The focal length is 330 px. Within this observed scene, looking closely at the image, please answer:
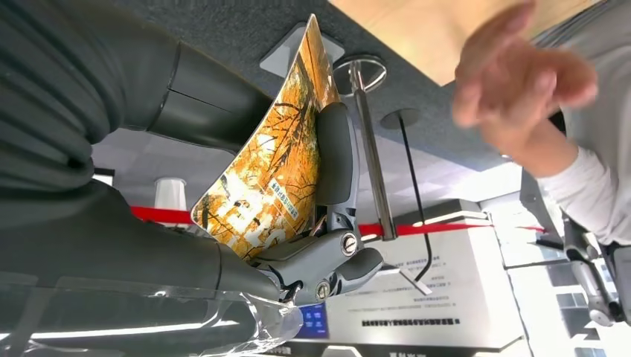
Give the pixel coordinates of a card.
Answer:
(279, 166)

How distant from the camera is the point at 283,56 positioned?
1.877 metres
